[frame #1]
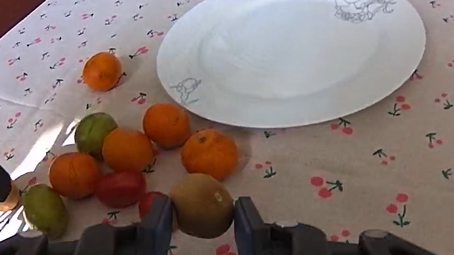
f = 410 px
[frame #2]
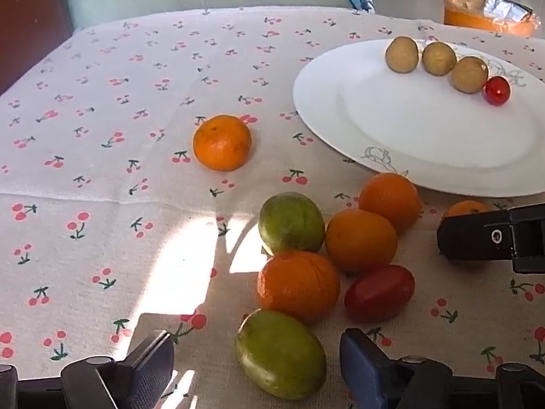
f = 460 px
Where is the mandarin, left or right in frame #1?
left
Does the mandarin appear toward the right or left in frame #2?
right
